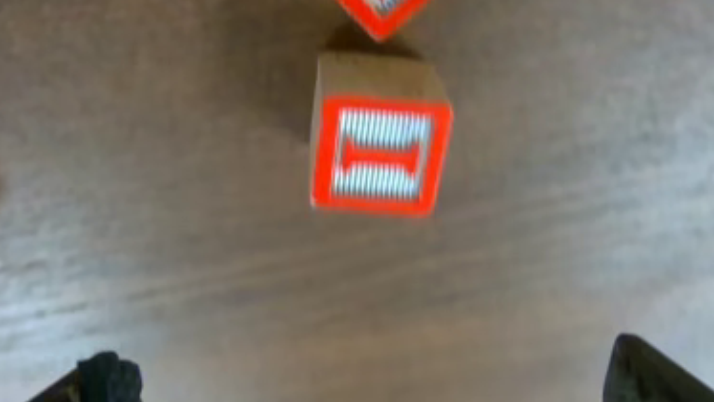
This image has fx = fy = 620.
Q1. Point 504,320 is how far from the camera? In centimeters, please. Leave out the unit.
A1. 22.0

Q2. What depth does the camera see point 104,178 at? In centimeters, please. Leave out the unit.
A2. 18.0

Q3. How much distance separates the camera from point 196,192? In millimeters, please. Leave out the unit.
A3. 184

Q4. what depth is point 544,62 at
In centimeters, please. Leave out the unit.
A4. 16.8

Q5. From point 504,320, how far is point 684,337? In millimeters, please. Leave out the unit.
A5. 70

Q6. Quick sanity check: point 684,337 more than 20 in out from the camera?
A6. no

